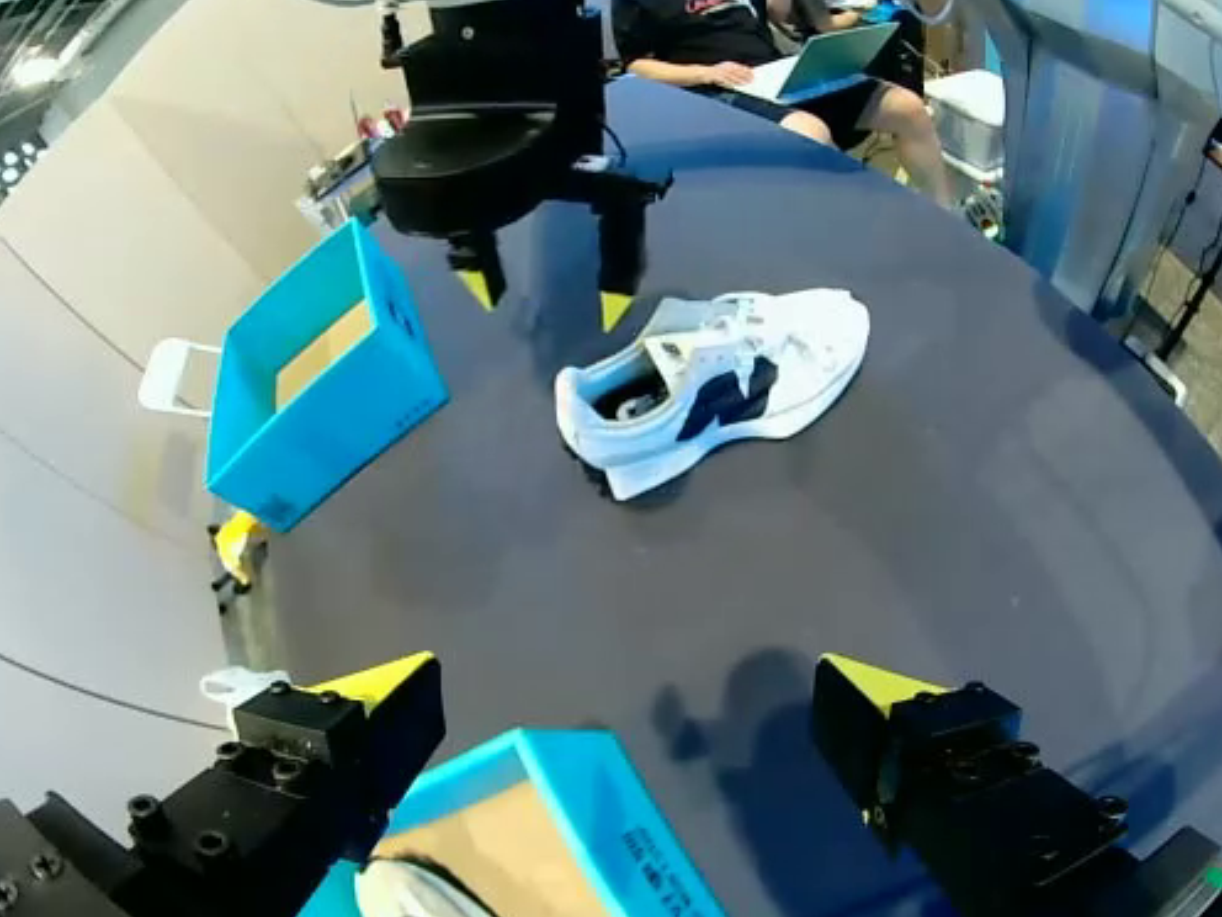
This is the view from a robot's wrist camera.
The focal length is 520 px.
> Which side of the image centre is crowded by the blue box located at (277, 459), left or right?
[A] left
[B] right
A
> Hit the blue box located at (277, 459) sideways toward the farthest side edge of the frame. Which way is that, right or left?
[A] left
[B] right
B
